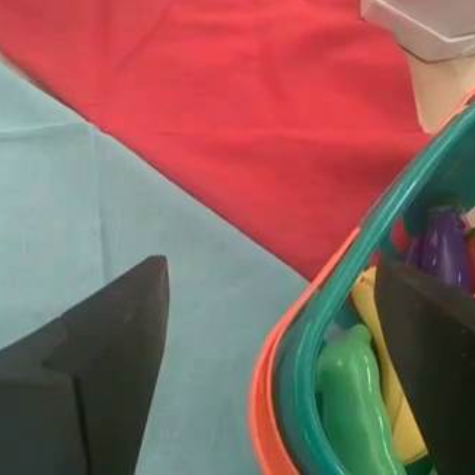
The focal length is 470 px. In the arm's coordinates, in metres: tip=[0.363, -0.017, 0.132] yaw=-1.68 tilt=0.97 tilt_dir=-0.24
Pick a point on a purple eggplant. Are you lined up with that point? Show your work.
Purple eggplant: at (443, 254)
Going straight down, the gripper lands at: (197, 409)
Gap right in the picture ≈ 0.128 m
Gap up in the picture ≈ 0.078 m
Picture right, in the arm's axes = (cos(yaw), sin(yaw)) = (cos(-1.68), sin(-1.68)) = (-0.109, -0.994)
Picture up, in the arm's axes = (-sin(yaw), cos(yaw)) = (0.994, -0.109)
Move = gap right × picture right + gap up × picture up = 0.128 × (-0.109, -0.994) + 0.078 × (0.994, -0.109) = (0.064, -0.136) m
Goal = tip + move = (0.363, -0.017) + (0.064, -0.136) = (0.427, -0.153) m
Distance to move = √(0.064² + (-0.136)²) = 0.150 m
Lined up (within 0.02 m)? 0.150 ≥ 0.02, so no
